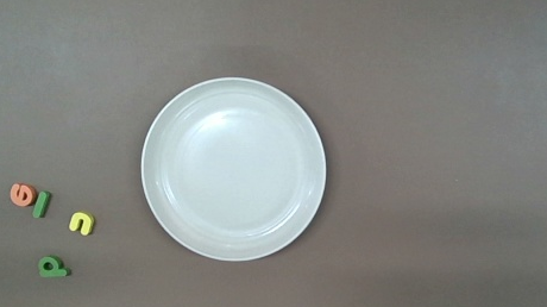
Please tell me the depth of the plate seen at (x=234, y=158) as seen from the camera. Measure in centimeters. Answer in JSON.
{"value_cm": 51.3}
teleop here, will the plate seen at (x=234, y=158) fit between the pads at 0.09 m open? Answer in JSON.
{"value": false}
